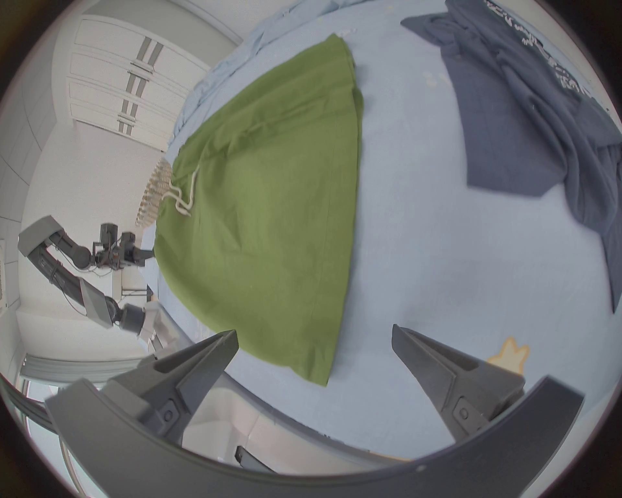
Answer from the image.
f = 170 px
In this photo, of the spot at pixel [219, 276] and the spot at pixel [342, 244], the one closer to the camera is the spot at pixel [342, 244].
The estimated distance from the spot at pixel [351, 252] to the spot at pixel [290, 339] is 8.1 cm.
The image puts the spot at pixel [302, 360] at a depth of 11.2 cm.
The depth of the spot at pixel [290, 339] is 12.0 cm.
